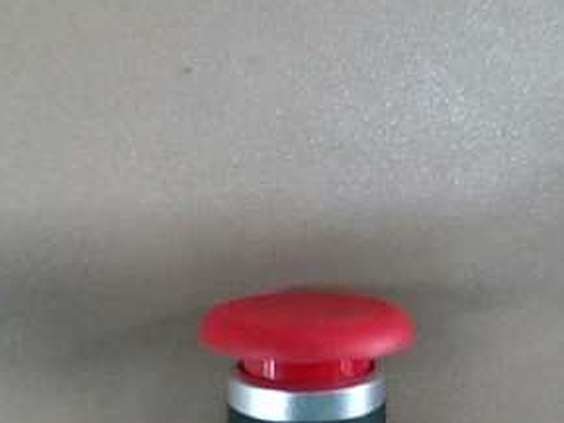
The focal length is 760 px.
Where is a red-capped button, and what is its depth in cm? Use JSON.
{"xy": [290, 337], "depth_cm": 12.3}
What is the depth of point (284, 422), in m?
0.125
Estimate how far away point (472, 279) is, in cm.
15.4
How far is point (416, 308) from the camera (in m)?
0.154
